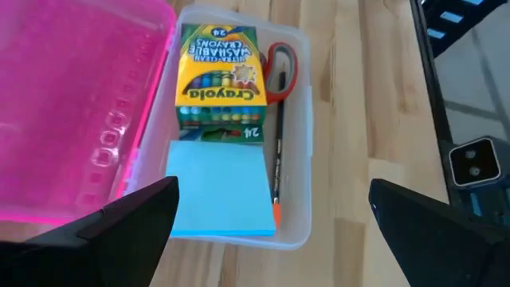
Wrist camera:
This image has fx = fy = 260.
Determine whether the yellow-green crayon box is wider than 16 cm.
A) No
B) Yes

A

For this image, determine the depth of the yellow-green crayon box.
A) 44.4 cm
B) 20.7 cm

B

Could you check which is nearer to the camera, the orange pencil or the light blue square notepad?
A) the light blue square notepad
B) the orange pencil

A

